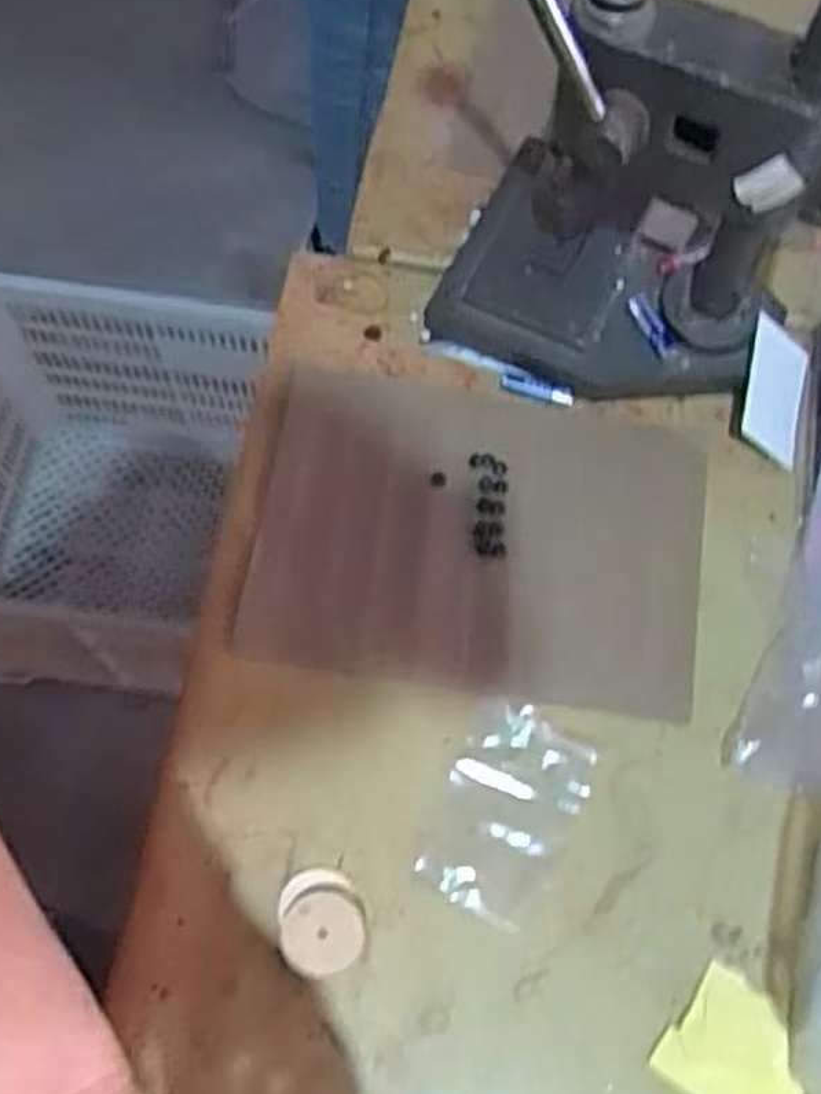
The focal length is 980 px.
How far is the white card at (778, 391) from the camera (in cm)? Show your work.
Edges: (783, 325), (765, 457)
Actual size ≈ 8.9 cm
Size in the image = √((783 − 765)² + (457 − 325)²) = 133 px
Distance = focal length × actual size ÷ size in the image = 980 × 8.9 ÷ 133 = 65.6 cm
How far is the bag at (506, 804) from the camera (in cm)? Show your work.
Edges: (550, 721), (459, 910)
Actual size ≈ 12.1 cm
Size in the image = √((550 − 459)² + (910 − 721)²) = 210 px
Distance = focal length × actual size ÷ size in the image = 980 × 12.1 ÷ 210 = 56.5 cm
